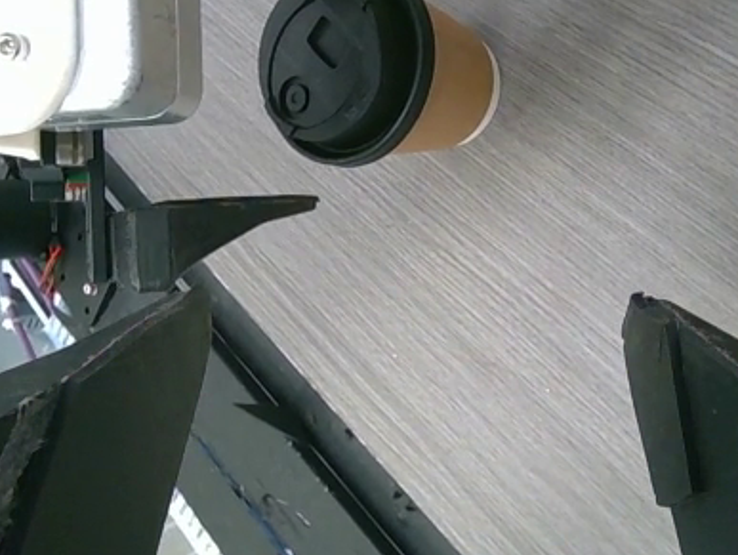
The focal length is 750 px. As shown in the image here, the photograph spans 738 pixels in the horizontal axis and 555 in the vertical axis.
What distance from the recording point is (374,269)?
0.428 m

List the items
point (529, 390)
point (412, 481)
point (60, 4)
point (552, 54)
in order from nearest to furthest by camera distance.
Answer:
1. point (60, 4)
2. point (552, 54)
3. point (529, 390)
4. point (412, 481)

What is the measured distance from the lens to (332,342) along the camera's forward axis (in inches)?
17.81

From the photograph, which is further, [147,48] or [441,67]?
[441,67]

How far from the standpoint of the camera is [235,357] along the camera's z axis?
1.700 feet

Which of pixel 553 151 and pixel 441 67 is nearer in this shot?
pixel 441 67

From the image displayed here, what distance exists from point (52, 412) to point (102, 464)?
17mm

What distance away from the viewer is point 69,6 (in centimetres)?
13.1

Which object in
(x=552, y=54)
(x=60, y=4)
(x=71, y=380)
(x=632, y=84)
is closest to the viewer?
(x=71, y=380)

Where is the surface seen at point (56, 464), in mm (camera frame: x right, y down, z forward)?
(-38, 23, 97)

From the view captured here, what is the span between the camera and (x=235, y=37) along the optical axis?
48.4 cm

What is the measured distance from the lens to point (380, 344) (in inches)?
16.96

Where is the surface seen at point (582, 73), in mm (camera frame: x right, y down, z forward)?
(101, -97, 342)

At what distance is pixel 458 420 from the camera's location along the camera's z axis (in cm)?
40.3

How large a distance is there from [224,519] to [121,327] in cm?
42.7

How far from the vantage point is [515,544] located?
1.272 feet

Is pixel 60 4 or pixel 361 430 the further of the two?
pixel 361 430

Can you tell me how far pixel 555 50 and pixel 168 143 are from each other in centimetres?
29.5

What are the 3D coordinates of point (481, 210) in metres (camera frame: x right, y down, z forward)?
(0.058, -0.035, 0.382)

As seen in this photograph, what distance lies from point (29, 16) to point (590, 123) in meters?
0.267

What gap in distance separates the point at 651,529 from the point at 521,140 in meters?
0.194

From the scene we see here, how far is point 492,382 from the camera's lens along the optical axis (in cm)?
38.7

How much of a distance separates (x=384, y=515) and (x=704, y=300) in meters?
0.234
